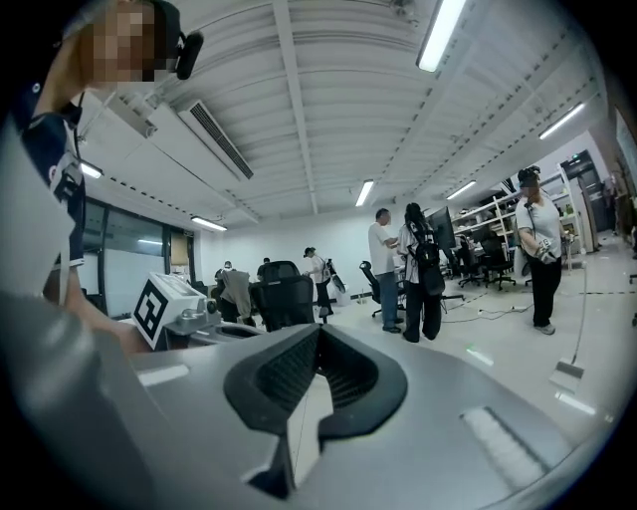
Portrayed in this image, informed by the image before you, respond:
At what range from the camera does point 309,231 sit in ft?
14.271

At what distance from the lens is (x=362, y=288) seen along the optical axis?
164.48 inches

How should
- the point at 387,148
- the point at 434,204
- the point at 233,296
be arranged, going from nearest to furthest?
the point at 233,296
the point at 387,148
the point at 434,204

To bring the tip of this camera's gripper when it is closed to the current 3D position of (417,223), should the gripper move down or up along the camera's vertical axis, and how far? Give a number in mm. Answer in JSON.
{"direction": "up", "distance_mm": 359}

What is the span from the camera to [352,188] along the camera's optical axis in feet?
11.680

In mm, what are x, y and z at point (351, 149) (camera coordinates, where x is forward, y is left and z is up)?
(2243, -531, 1725)

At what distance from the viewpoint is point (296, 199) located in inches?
145.72

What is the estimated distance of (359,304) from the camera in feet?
11.772

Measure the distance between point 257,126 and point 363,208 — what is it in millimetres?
3652

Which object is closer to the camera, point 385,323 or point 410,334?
point 410,334

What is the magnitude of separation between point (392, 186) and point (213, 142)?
4.060 metres

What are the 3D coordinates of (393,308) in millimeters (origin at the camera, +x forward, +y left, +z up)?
(1852, -992, -771)

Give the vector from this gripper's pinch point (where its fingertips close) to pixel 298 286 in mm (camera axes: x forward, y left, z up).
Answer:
(971, 157, -203)

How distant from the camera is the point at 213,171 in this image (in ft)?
5.616

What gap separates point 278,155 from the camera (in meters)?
2.134

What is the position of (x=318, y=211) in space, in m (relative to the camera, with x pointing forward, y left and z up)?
(4.431, 0.046, 1.198)

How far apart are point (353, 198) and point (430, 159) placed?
2.202 meters

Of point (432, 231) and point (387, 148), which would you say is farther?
point (387, 148)

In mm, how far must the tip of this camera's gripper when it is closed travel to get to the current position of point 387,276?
2025

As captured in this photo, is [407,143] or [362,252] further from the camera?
[362,252]

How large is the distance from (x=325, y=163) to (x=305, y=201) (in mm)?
1472

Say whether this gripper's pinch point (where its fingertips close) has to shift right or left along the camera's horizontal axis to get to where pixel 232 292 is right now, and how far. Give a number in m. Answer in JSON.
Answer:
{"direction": "left", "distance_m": 0.897}

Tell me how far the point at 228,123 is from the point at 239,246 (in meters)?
3.549

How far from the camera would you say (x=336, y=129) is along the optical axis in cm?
178.5

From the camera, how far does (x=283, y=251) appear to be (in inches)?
167.76

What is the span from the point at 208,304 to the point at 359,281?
4.297 m

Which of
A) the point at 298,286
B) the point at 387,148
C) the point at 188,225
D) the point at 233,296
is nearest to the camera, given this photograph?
the point at 298,286
